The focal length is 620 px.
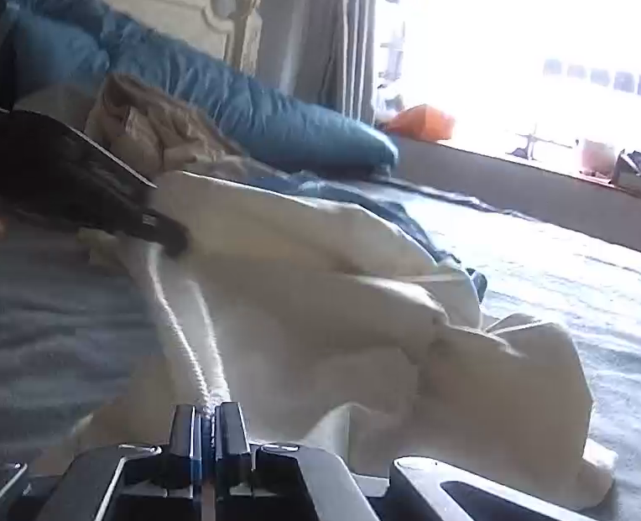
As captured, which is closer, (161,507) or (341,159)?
(161,507)

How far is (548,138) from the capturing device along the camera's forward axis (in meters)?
2.833

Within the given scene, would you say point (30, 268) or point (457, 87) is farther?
point (457, 87)

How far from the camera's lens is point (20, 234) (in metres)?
0.723

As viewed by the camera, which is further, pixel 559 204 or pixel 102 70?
pixel 559 204

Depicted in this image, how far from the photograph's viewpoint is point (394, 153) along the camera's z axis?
1.872 meters

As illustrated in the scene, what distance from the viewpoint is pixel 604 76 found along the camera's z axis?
268.4cm

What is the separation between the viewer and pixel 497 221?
4.865 ft

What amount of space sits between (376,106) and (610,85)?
1.149 metres

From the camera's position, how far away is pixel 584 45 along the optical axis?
269.5 centimetres

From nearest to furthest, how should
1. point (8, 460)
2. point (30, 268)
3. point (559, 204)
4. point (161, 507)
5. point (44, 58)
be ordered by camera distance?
point (161, 507)
point (8, 460)
point (30, 268)
point (44, 58)
point (559, 204)

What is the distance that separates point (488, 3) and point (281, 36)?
1069 millimetres

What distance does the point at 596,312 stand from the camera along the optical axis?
2.767ft

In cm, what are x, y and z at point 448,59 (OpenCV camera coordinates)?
(64.9, -97.2, 293.5)

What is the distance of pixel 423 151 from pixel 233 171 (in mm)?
1722

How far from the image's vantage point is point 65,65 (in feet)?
3.593

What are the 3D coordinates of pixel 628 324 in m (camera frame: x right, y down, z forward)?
(0.441, 0.086, 0.812)

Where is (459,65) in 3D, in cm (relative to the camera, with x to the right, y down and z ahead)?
(70.1, -93.8, 293.1)

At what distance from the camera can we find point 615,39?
261.1 cm

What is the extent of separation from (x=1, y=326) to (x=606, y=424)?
1.664 ft

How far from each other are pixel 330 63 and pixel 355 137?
0.811 m

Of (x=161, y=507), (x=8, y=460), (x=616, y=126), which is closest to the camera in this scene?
(x=161, y=507)

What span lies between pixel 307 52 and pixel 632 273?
170.5 centimetres
